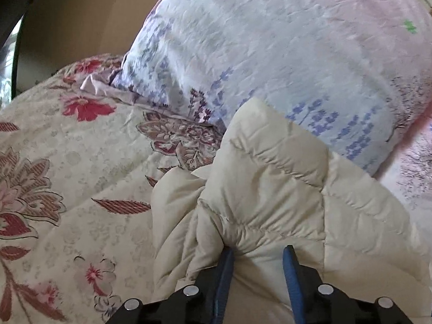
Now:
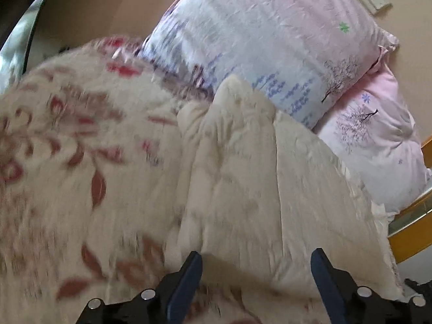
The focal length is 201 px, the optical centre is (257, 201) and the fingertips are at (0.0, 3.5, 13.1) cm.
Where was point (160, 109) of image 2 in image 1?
[128, 179]
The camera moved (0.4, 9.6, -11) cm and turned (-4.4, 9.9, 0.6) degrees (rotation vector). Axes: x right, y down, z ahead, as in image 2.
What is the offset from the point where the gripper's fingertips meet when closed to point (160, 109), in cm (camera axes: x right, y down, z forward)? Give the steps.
Same point in image 1: (128, 179)
Lens distortion: large, but it has little effect on this depth
Without the rotation = (128, 179) rotated by (4.4, -9.9, -0.6) degrees = (70, 161)
Shift in x = 70 − 160 = -90 px
Pixels from centre = 70 − 257 = -187 px
Depth = (focal length × move right − pixels from centre × move ahead) / shift = (201 × 0.4 − (-187) × (-11)) / (-90) = (80.4 − 2057) / (-90) = -1976.6 / (-90) = 22.0 cm
Right of the camera ≈ -12.7 cm
Down from the camera ≈ -12.0 cm
From the fingertips = (right, down, depth) − fingertips = (-12.7, -12.0, 22.0) − (0.0, 3.5, 13.1) = (-12.7, -15.5, 8.9) cm
Would the fingertips close on that exact spot? no
